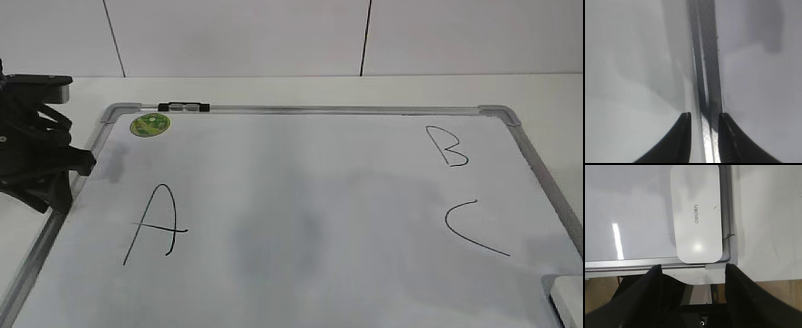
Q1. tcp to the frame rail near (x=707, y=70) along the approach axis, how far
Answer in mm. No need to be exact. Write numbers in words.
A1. nineteen millimetres

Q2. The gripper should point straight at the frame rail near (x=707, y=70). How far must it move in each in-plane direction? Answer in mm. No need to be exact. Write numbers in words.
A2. right by one millimetre, then up by thirty-seven millimetres

